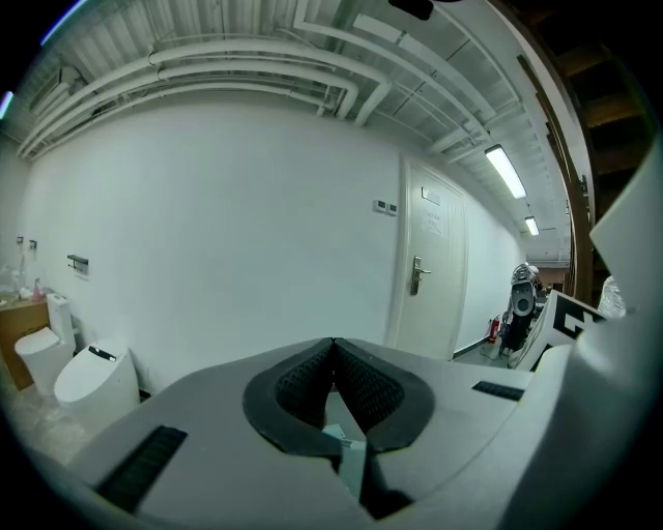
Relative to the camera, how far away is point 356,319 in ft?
4.00

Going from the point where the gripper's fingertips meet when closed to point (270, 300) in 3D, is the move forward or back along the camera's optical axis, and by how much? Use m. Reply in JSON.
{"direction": "forward", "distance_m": 0.908}

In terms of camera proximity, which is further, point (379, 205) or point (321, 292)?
point (379, 205)

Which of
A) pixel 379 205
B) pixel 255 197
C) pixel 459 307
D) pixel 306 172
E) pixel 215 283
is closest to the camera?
pixel 215 283

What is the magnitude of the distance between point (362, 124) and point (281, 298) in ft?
5.95

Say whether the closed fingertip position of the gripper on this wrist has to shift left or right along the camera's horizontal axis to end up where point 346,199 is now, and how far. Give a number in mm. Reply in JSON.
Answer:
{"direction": "right", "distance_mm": 116}

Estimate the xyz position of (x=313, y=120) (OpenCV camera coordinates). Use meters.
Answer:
(-0.162, -1.317, 1.132)

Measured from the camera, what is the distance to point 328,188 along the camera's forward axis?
1.16 meters

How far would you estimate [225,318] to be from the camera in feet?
3.02

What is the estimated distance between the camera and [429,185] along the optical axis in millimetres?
1548

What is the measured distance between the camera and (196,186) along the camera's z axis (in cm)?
85.5

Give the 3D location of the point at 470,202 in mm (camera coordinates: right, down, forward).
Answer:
(2175, -962, 1865)

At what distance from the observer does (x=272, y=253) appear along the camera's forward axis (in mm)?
1028

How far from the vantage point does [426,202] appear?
4.960 feet

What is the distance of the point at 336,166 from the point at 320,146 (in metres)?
0.23

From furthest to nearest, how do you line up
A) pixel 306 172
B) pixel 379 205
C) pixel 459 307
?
pixel 459 307 → pixel 379 205 → pixel 306 172

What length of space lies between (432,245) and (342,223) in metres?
1.07

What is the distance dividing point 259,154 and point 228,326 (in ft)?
4.22

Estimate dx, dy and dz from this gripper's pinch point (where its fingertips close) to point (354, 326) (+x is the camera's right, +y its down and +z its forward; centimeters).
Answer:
(18.5, 45.8, 110.5)

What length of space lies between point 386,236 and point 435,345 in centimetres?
146.2

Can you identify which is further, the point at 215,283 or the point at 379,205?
the point at 379,205

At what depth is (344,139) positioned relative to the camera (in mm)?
1217

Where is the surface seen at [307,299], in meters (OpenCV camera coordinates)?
(-0.172, 0.257, 1.097)

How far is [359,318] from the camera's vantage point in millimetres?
1229

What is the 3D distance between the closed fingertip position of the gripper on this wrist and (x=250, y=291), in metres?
1.04

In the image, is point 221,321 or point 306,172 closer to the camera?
point 221,321

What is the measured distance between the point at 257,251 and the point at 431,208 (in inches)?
70.70
